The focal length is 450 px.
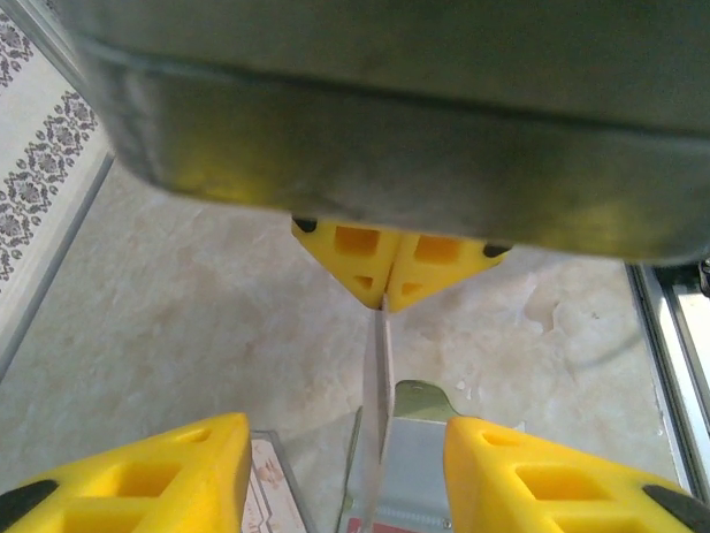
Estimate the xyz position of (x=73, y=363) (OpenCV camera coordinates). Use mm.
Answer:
(-338, 116, 528)

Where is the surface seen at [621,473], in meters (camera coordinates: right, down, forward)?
(0.040, 0.031, 0.067)

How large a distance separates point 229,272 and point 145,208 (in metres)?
0.217

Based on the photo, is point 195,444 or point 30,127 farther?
point 30,127

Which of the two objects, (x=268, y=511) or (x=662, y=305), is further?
(x=662, y=305)

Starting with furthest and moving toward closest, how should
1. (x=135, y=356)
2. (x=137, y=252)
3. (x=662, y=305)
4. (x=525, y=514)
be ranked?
1. (x=137, y=252)
2. (x=135, y=356)
3. (x=662, y=305)
4. (x=525, y=514)

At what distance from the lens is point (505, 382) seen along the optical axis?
376 mm

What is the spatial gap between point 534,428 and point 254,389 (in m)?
0.254

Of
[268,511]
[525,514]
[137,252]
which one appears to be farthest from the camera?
[137,252]

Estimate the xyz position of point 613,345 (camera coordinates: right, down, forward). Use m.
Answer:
(0.209, 0.064, 0.368)

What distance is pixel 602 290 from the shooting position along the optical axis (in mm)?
396

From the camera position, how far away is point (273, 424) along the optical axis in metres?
0.414

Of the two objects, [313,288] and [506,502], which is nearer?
[506,502]

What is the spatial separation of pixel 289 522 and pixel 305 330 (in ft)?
0.576

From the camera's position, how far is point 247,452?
9.2cm

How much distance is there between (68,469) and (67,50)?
828 millimetres

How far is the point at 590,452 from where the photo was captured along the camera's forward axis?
33.1cm

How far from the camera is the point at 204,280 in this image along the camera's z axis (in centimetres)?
53.9

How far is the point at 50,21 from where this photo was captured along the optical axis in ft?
2.172

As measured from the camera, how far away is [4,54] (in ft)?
2.040

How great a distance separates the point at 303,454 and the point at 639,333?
0.297 m

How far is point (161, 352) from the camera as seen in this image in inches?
19.60

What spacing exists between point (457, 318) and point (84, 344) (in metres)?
0.443
